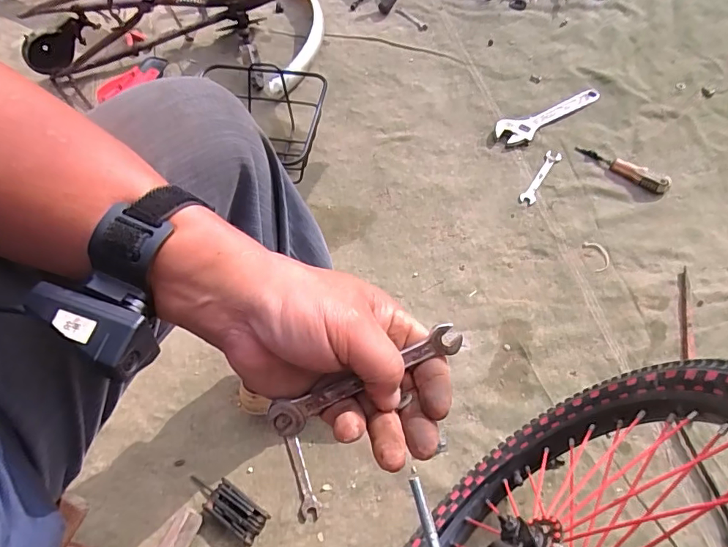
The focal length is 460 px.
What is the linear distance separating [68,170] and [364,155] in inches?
29.30

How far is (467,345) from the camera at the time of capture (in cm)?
75.8

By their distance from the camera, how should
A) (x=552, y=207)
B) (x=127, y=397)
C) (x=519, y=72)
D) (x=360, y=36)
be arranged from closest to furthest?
(x=127, y=397)
(x=552, y=207)
(x=519, y=72)
(x=360, y=36)

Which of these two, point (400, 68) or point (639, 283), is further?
point (400, 68)

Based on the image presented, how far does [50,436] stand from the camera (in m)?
0.330

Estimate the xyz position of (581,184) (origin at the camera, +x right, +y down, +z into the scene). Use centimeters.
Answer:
(41.8, -17.1, 89.1)

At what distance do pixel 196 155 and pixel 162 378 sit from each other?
52.6 centimetres

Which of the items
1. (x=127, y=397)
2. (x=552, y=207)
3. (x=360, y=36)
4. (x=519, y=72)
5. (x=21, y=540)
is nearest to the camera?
(x=21, y=540)

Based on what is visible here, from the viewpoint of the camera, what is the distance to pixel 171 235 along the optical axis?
0.844ft

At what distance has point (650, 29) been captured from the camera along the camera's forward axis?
1.056 m

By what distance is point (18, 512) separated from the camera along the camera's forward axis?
25.3 cm

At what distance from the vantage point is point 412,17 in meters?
1.112

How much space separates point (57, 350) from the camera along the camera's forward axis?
314 mm

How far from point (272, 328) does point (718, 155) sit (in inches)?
40.56

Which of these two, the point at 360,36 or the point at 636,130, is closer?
the point at 636,130

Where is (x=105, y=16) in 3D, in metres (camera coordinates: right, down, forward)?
(-0.667, -0.661, 1.196)

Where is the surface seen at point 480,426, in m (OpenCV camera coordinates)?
(0.175, 0.229, 0.696)

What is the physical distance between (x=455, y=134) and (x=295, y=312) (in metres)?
0.823

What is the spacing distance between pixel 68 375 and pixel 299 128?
0.788 metres

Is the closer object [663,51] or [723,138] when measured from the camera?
[723,138]

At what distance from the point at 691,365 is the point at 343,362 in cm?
38.3

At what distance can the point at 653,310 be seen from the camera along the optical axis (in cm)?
76.9

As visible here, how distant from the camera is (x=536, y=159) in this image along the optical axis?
917mm
